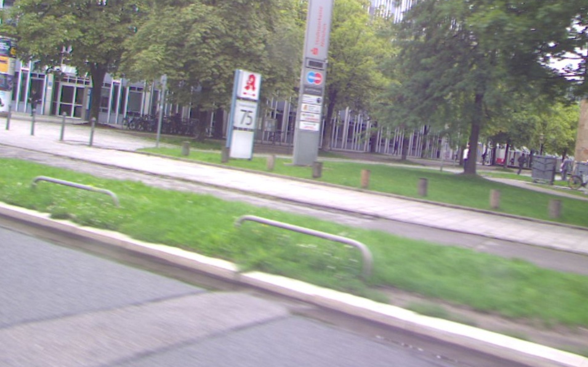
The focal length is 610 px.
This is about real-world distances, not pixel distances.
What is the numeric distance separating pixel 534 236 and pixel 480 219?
165cm

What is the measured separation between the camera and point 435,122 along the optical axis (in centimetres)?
2277

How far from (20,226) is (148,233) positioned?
202 centimetres

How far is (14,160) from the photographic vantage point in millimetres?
13316

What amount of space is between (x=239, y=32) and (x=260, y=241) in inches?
879

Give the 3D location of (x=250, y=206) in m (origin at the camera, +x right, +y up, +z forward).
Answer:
(-0.66, -0.34, 9.78)

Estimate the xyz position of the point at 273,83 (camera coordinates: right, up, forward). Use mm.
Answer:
(-895, 4546, 28977)

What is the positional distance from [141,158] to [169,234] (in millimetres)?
10315

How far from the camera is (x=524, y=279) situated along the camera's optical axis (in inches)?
265

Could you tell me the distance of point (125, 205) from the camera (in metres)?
8.58

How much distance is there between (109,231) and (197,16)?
816 inches

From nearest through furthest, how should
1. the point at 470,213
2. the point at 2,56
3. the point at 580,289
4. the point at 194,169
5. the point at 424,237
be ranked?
the point at 580,289
the point at 424,237
the point at 470,213
the point at 194,169
the point at 2,56

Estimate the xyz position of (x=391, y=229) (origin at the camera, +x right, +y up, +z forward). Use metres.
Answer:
(1.58, -0.71, 9.65)

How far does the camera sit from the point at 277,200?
39.6 feet

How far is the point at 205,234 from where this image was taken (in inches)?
283

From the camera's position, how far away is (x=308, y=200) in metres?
12.0

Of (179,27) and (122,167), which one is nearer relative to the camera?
(122,167)

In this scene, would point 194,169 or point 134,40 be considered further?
point 134,40

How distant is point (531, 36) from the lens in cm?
1207

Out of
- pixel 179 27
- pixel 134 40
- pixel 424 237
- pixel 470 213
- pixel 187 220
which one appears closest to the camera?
pixel 187 220

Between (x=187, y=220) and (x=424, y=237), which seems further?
(x=424, y=237)

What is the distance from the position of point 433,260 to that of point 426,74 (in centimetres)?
1630

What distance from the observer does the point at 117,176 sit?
13073 mm
